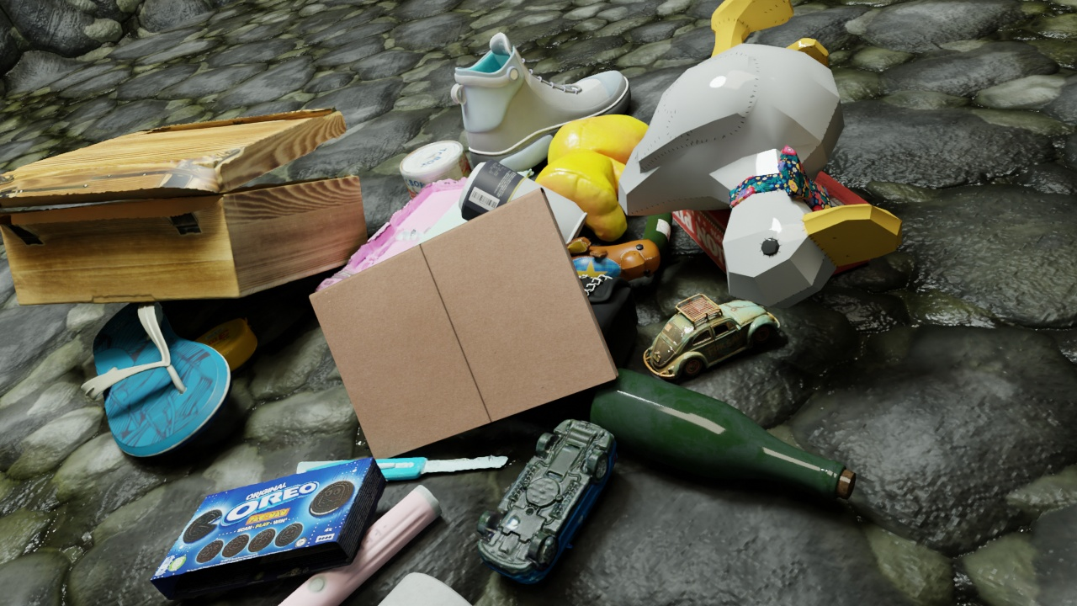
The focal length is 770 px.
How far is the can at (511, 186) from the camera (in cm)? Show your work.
Endpoints: (466, 180), (578, 235)
True span: about 12.0 cm
Span in the image = sqrt((578 - 466)^2 + (235 - 180)^2) = 125 px
Distance = focal length * true span / span in the image = 770 * 12.0 / 125 = 73.9 cm
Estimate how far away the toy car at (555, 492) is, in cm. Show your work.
Endpoints: (600, 427), (495, 571)
True span: about 11.8 cm
Span in the image = sqrt((600 - 495)^2 + (571 - 427)^2) = 178 px
Distance = focal length * true span / span in the image = 770 * 11.8 / 178 = 51.0 cm
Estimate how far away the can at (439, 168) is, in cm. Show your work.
Endpoints: (402, 177), (465, 152)
True span: about 8.5 cm
Span in the image = sqrt((465 - 402)^2 + (177 - 152)^2) = 68 px
Distance = focal length * true span / span in the image = 770 * 8.5 / 68 = 96.2 cm
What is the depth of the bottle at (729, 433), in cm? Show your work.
Endpoints: (594, 396), (852, 489)
True span: about 18.2 cm
Span in the image = sqrt((852 - 594)^2 + (489 - 396)^2) = 274 px
Distance = focal length * true span / span in the image = 770 * 18.2 / 274 = 51.1 cm
